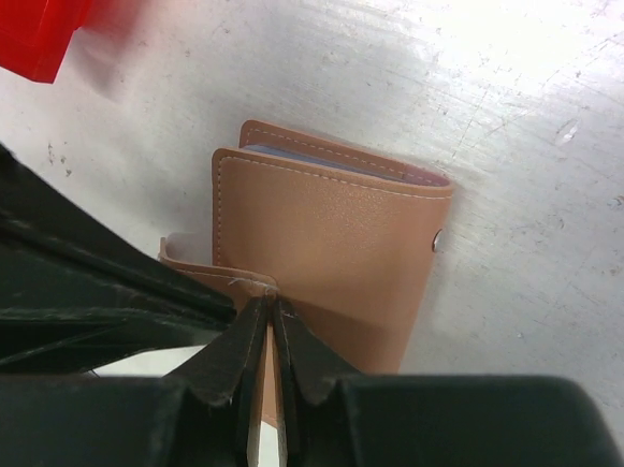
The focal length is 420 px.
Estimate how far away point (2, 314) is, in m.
0.09
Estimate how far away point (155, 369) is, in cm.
22.5
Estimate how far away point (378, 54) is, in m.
0.12
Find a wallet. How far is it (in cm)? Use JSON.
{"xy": [329, 225], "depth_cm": 12.8}
